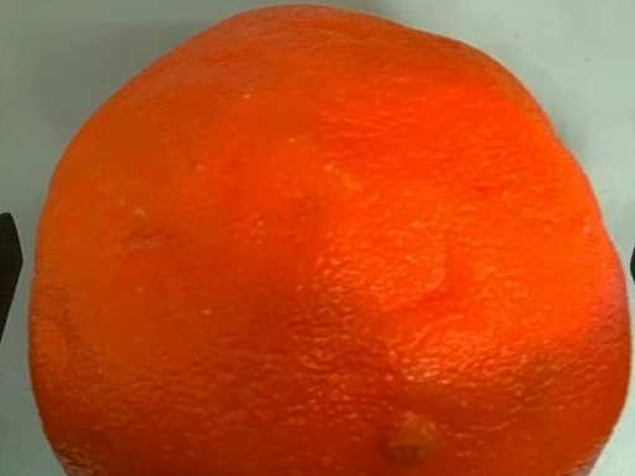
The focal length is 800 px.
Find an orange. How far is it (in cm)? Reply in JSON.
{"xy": [332, 328], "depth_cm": 6.7}
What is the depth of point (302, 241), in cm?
6.6
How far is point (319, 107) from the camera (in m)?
0.070
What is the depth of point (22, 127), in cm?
13.5
